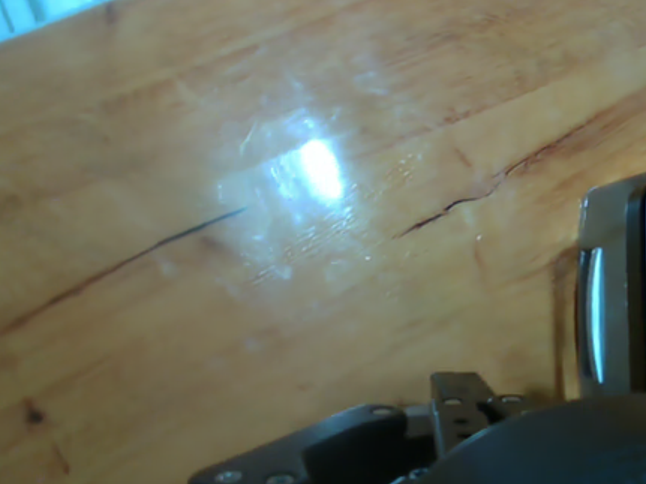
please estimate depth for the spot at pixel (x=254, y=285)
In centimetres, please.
Approximately 46 cm.
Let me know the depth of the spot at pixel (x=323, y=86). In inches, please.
Approximately 18 in.
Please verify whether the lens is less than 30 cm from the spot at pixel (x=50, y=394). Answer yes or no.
No.
